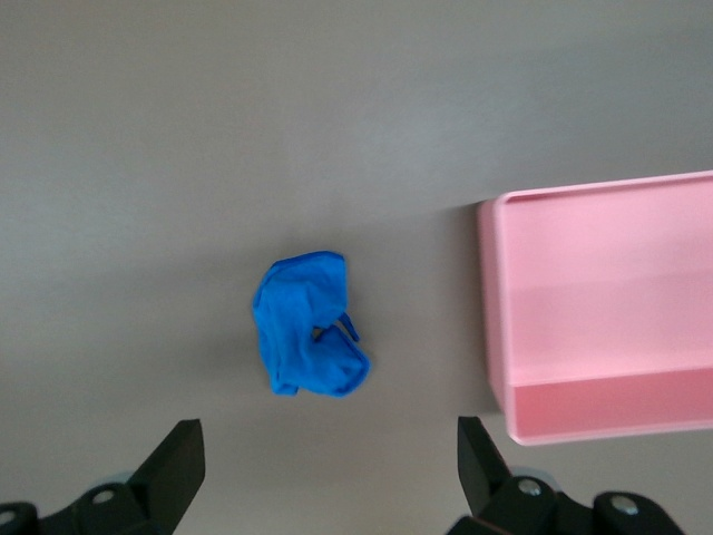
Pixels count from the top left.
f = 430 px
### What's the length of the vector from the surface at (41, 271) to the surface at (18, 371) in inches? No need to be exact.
5

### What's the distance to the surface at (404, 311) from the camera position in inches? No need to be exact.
19

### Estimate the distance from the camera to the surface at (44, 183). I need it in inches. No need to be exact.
18

